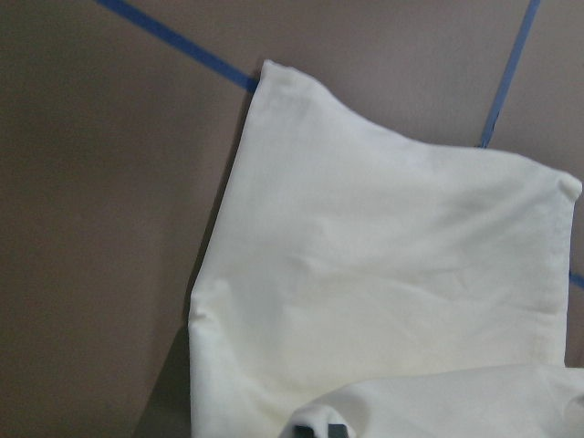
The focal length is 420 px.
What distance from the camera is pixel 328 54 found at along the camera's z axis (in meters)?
0.33

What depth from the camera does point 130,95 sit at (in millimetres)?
290

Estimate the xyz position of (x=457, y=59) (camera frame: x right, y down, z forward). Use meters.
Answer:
(0.142, -0.139, 0.365)

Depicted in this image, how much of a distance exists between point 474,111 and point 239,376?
0.950 ft

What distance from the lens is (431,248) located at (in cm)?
33.6

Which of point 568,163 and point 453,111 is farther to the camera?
point 568,163

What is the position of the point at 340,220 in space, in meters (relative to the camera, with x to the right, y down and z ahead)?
(0.036, -0.001, 0.316)

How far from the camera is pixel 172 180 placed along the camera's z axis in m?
0.30

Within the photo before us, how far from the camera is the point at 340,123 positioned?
1.051 feet

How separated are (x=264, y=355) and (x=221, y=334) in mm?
34

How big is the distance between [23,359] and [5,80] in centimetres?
17.7

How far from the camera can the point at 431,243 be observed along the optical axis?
336 mm

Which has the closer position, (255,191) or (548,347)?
(255,191)

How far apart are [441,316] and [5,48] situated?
14.17 inches

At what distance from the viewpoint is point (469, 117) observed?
14.38 inches

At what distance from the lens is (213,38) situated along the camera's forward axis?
1.009ft

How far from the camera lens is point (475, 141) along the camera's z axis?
36.6 cm

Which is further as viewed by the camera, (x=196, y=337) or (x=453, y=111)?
(x=453, y=111)

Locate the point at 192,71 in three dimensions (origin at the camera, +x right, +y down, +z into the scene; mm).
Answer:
(-71, -107, 303)

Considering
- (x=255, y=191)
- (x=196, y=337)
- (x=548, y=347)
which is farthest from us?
(x=548, y=347)

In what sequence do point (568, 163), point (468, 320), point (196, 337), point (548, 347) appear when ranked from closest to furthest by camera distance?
point (196, 337) < point (468, 320) < point (548, 347) < point (568, 163)

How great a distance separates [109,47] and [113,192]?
3.87 inches

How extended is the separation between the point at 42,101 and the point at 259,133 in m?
0.14
